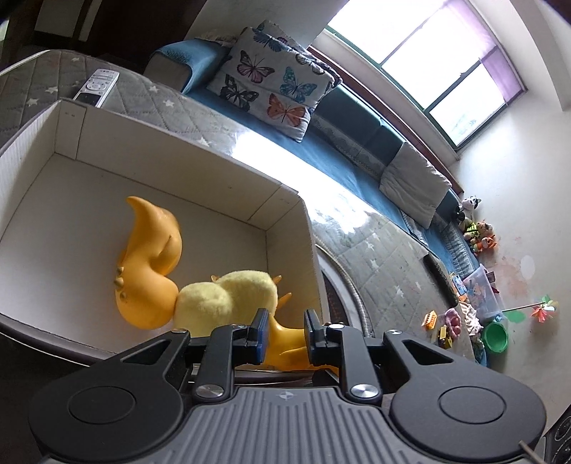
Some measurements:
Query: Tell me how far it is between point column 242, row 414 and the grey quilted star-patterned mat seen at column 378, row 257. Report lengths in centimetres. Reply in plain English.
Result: A straight line from point column 242, row 414 to the grey quilted star-patterned mat seen at column 378, row 257 would be 46 cm long.
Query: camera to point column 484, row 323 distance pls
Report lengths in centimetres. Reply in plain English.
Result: The camera sees point column 484, row 323 at a depth of 150 cm.
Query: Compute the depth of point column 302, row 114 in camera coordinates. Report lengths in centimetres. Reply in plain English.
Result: From the viewpoint of this photo, point column 302, row 114 is 136 cm away.
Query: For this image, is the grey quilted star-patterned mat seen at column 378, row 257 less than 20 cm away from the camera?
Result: No
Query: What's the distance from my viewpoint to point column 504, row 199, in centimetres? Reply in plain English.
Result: From where the picture was taken, point column 504, row 199 is about 182 cm away.
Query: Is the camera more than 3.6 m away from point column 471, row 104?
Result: No
